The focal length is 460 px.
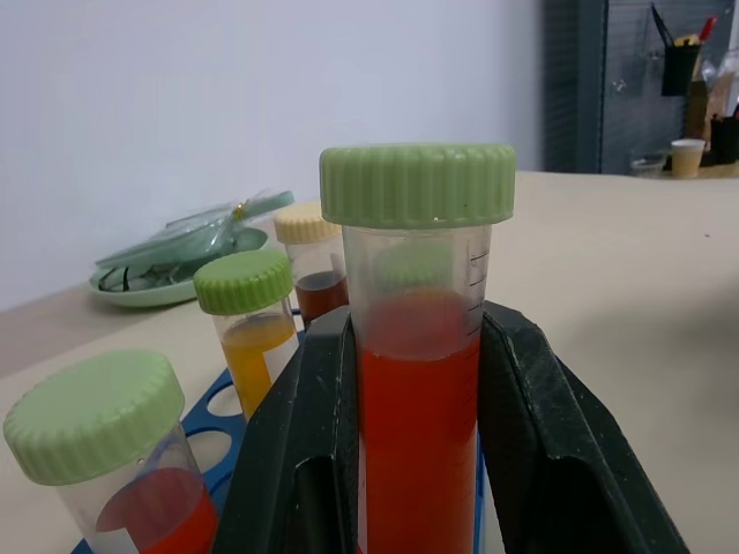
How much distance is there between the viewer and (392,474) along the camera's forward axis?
3.51 inches

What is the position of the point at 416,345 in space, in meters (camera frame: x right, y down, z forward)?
(0.008, 0.011, 0.079)

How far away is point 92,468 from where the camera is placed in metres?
0.09

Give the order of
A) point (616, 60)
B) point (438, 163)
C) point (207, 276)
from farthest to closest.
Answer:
point (616, 60)
point (207, 276)
point (438, 163)

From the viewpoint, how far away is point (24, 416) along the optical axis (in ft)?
0.30

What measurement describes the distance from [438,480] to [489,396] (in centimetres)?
2.1

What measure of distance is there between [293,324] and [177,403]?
7.2 centimetres

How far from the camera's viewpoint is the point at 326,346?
0.08 meters

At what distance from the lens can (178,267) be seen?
1.538ft

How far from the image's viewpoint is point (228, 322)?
0.503 feet

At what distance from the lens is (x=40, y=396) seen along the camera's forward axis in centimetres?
9.6

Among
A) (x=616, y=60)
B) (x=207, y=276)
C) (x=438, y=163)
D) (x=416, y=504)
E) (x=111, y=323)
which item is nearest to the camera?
(x=438, y=163)

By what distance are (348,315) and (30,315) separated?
0.51 m

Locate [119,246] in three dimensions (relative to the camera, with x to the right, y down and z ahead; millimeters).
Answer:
(-311, -45, 564)

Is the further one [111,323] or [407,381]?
[111,323]

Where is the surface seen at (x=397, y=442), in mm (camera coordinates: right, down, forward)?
(5, 30, 86)

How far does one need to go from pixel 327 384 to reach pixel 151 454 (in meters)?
0.05

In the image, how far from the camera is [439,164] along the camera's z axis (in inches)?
2.66

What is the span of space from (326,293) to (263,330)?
0.07m

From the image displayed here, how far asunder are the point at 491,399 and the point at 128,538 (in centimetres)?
8.9

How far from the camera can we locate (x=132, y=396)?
0.308ft

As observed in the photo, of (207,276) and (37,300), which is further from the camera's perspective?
(37,300)
